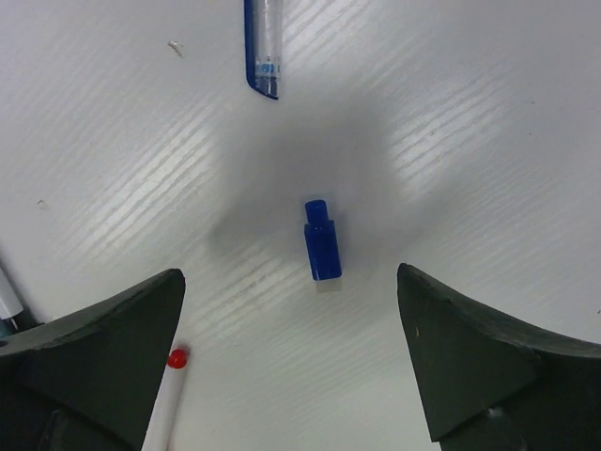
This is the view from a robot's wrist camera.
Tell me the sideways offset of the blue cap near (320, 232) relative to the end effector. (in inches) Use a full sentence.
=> Measured sideways from the fingers, the position of the blue cap near (320, 232) is 0.5 inches right.
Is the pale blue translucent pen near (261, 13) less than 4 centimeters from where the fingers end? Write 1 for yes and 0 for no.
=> 0
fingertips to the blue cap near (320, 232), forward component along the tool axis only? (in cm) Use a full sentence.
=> The axial distance from the jaws to the blue cap near (320, 232) is 1.6 centimeters.
